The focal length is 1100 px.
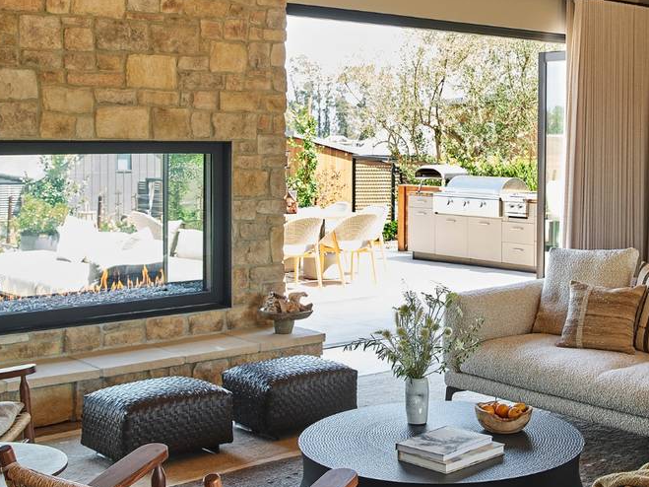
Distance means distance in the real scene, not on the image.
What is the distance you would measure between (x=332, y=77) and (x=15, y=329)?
10.1 metres

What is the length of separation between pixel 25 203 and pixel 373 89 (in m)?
9.83

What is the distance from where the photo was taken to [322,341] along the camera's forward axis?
6.32m

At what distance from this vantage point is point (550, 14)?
8.71m

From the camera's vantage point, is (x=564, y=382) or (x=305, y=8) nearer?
(x=564, y=382)

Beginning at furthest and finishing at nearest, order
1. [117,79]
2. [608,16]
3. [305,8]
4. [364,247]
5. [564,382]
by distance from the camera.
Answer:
[364,247] → [608,16] → [305,8] → [117,79] → [564,382]

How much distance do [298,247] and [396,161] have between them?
14.8 feet

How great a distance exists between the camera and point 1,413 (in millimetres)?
4101

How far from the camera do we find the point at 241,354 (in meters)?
6.00

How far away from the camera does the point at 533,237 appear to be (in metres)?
11.4

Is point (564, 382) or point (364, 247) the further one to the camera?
point (364, 247)

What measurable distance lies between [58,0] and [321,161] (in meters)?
8.22

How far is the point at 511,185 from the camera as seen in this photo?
11.8 m

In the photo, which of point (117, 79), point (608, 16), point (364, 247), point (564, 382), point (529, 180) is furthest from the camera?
point (529, 180)

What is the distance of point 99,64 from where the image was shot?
5.77 meters

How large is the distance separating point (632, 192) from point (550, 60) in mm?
1316

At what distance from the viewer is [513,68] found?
14.4 metres

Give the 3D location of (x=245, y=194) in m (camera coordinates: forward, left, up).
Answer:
(6.34, 0.44, 0.27)

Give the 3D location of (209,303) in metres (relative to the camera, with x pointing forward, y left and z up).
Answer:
(6.34, 0.64, -0.34)

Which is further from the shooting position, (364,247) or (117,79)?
(364,247)

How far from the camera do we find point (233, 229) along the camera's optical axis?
6.31 m

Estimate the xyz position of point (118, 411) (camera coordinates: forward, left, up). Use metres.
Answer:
(4.73, 0.86, -0.71)

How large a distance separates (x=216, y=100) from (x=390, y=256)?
7.01m
